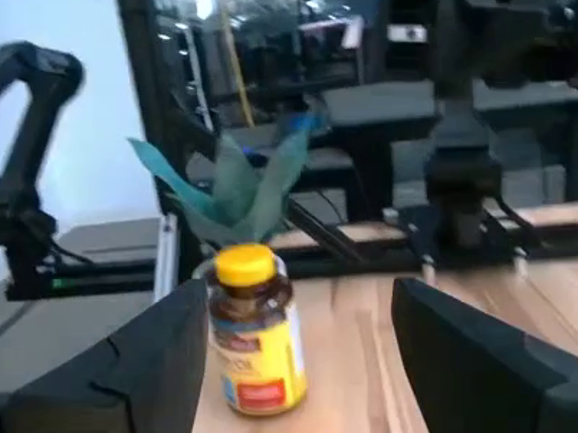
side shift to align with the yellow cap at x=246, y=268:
0.023 metres left
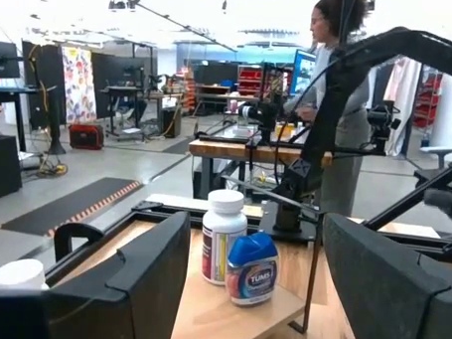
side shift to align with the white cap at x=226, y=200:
0.022 metres left
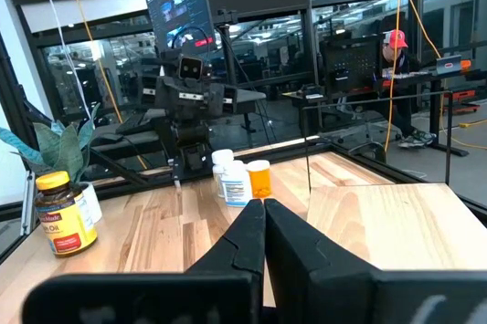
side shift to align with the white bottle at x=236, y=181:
0.016 metres left
